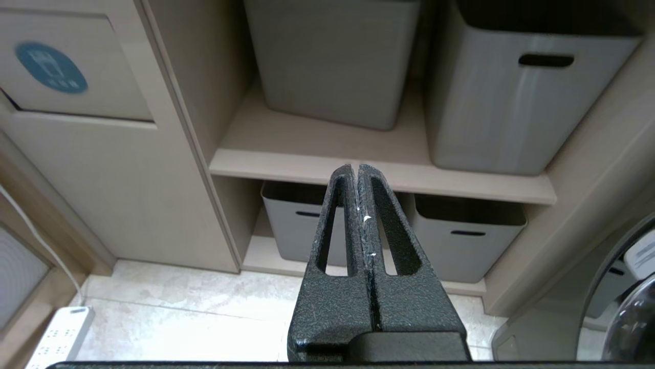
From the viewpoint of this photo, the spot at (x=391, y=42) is 0.640 metres away.
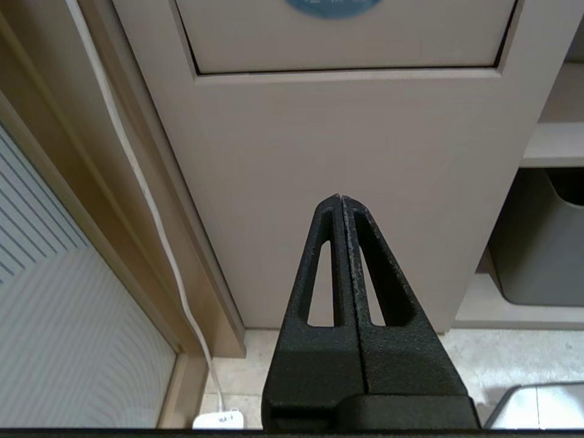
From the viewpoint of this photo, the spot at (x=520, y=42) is 0.349 metres away.
